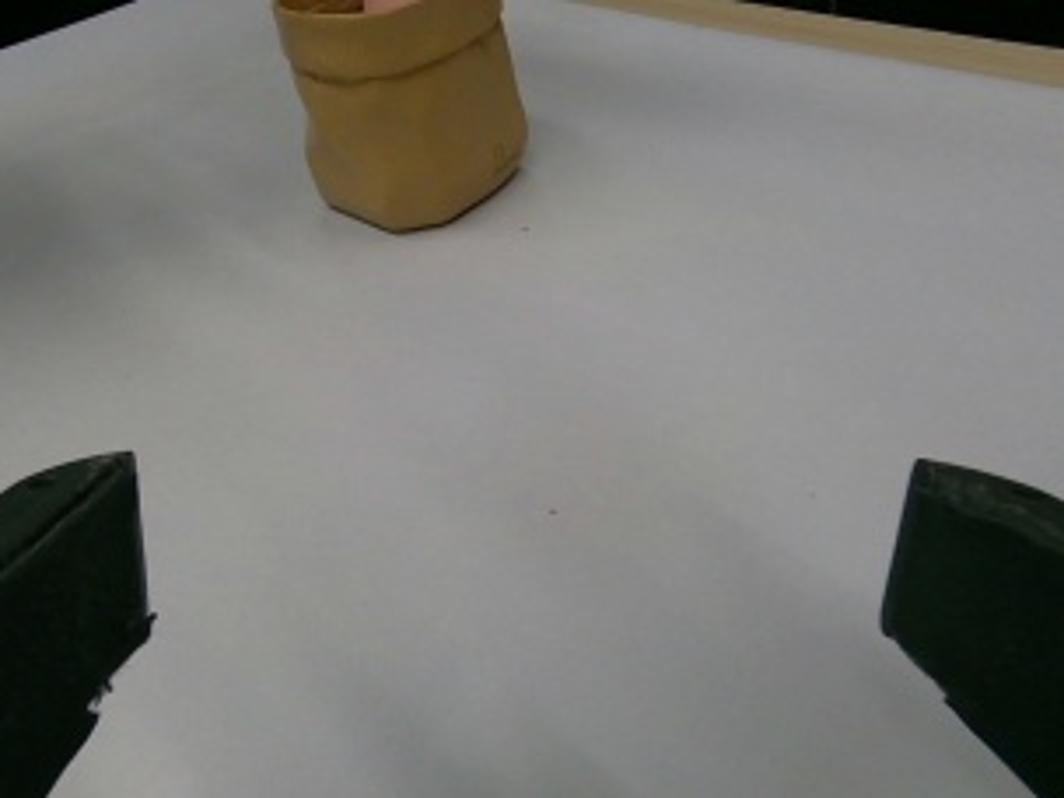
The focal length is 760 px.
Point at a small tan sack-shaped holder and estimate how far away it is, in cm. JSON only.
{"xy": [404, 75], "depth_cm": 24.0}
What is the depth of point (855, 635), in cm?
15.5
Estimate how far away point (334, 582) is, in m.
0.181
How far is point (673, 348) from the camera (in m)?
0.220
